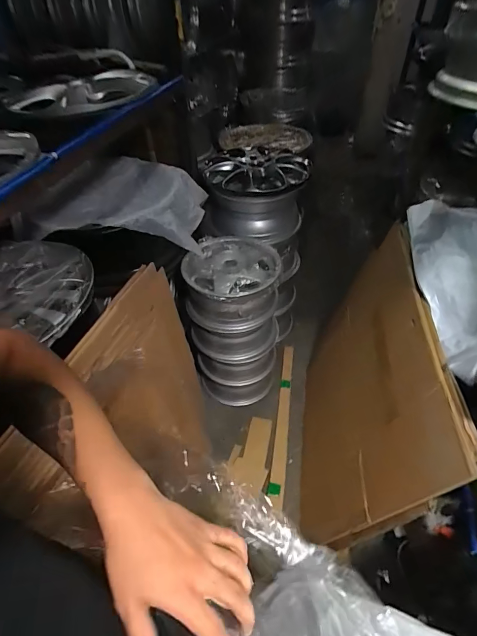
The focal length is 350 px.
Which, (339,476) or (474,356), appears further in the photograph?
(339,476)

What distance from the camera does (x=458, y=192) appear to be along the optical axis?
149.3 centimetres

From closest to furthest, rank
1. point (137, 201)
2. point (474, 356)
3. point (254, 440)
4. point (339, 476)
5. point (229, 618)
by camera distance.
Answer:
point (229, 618) < point (474, 356) < point (339, 476) < point (137, 201) < point (254, 440)

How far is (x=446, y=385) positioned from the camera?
0.782 meters

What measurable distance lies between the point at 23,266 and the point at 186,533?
987 mm

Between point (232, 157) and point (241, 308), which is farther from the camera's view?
point (232, 157)

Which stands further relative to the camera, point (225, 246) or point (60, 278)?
point (225, 246)

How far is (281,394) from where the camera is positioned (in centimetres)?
184.1

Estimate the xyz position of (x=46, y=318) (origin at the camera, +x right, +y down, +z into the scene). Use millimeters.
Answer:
(-504, 1, 918)

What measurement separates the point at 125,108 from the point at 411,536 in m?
1.615

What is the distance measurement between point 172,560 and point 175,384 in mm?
765

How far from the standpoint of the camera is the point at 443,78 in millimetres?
1249

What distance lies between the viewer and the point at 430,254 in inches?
40.30

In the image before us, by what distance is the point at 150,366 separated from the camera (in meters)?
1.032

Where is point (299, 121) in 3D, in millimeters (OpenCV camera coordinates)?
(375, -1211, 2159)

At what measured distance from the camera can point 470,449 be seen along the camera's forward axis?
68.5 cm

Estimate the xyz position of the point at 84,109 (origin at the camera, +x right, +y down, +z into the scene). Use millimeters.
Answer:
(-453, -612, 1030)

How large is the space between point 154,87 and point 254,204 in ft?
1.858

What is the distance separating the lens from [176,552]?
1.042 feet

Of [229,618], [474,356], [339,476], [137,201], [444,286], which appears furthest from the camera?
[137,201]

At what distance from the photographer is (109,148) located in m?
1.105

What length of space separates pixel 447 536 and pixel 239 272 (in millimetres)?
1143

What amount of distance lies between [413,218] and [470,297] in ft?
0.945
